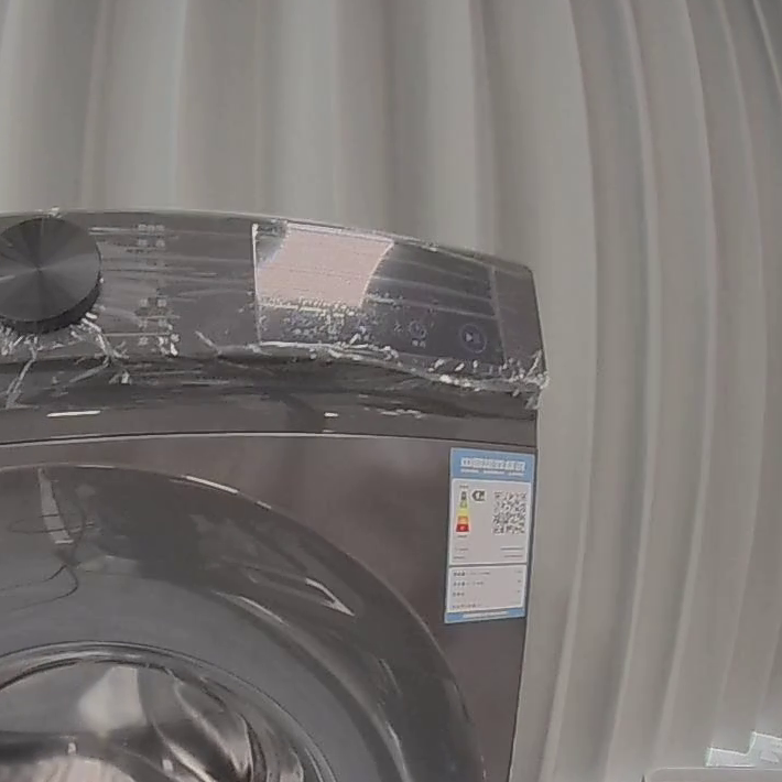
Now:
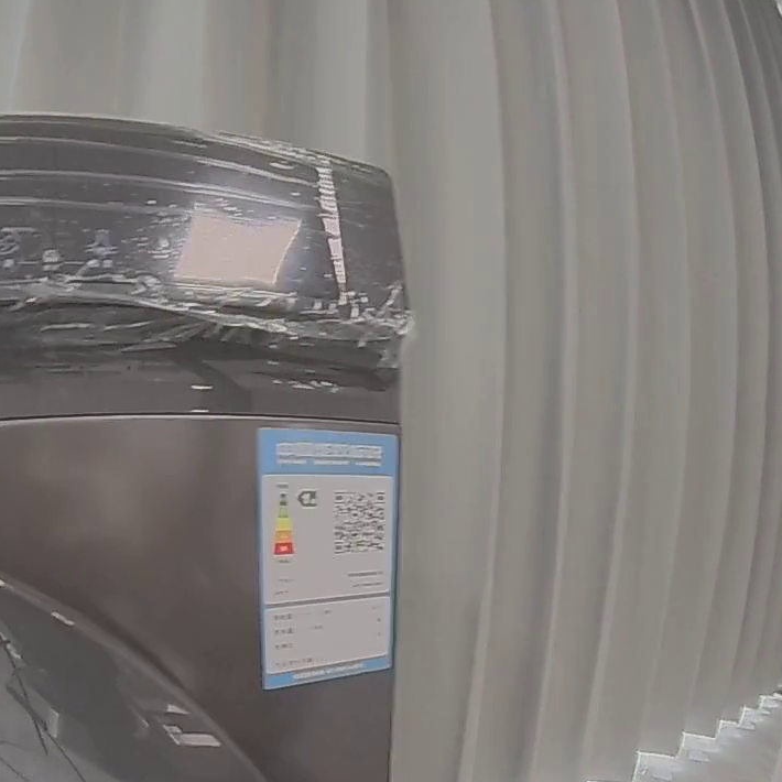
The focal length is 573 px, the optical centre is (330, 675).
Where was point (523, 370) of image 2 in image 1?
[612, 385]
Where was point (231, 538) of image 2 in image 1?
[430, 520]
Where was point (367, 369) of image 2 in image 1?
[517, 409]
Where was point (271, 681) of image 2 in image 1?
[449, 617]
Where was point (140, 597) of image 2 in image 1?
[372, 555]
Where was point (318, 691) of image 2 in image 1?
[477, 631]
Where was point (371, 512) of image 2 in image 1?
[517, 507]
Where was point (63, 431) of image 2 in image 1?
[334, 444]
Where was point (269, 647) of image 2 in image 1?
[449, 593]
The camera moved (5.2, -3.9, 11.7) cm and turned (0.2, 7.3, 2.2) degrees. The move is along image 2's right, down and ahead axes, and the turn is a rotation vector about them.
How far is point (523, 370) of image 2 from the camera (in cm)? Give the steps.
Match in image 1: (612, 385)
Lens distortion: too large to triangulate
Depth ≈ 84.3 cm
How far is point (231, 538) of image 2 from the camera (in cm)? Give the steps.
Match in image 1: (430, 520)
Lens distortion: small
With the camera's turn undone = (430, 520) rotated by (-0.2, -7.3, -2.2) degrees = (350, 522)
Shift in x = 350 − 231 = 119 px
Pixels from centre = 350 − 330 = 20 px
Depth = (focal length × move right − pixels from centre × move ahead) ÷ shift = (573 × 5.2 − 20 × 11.7) ÷ 119 = (2979.6 − 234) ÷ 119 = 2745.6 ÷ 119 = 23.1 cm
